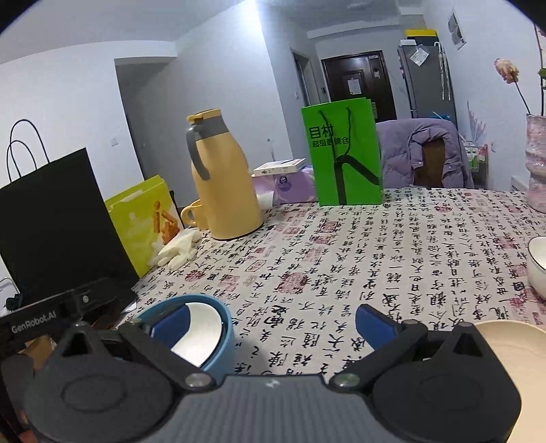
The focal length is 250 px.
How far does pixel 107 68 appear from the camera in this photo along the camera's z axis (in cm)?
189.5

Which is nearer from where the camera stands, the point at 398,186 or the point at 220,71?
the point at 398,186

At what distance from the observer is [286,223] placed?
0.628 metres

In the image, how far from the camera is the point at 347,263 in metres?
0.414

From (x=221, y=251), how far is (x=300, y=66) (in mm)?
4019

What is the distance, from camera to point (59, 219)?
1.157 ft

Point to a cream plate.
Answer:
[515, 351]

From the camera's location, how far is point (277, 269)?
0.452 m

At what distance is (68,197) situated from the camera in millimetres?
370

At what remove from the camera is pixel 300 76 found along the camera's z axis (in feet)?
10.690

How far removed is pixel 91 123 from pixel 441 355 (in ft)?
9.813

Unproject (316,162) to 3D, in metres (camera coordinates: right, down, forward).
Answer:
(0.113, -0.220, 0.639)

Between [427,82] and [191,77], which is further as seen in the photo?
[191,77]

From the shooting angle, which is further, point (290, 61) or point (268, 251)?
point (290, 61)

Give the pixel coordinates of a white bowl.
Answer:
[538,264]

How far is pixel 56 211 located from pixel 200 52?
340.9 cm

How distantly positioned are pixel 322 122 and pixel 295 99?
2.908 metres

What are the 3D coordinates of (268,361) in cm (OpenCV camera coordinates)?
(-0.5, 13.5, 27.5)

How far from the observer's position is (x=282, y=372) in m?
0.257
